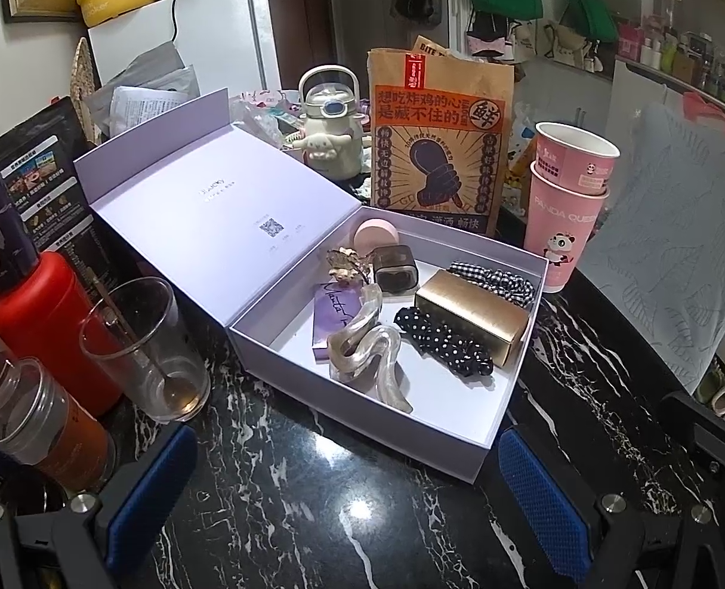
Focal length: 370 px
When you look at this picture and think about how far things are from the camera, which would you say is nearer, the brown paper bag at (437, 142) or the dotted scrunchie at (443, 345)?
The dotted scrunchie
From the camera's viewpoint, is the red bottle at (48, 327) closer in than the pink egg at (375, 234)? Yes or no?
Yes
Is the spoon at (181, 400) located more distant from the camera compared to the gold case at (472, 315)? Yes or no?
No
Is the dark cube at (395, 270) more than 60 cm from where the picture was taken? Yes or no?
No
